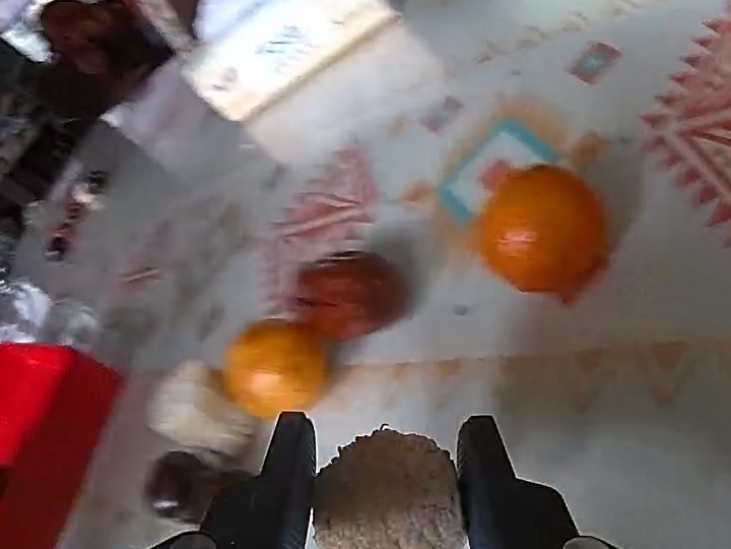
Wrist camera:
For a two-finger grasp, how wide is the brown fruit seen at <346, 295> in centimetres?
3.5
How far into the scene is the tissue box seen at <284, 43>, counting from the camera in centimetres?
36.5
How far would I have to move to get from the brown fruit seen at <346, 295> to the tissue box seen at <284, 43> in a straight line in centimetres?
23.9
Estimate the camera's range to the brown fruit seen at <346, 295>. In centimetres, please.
18.5
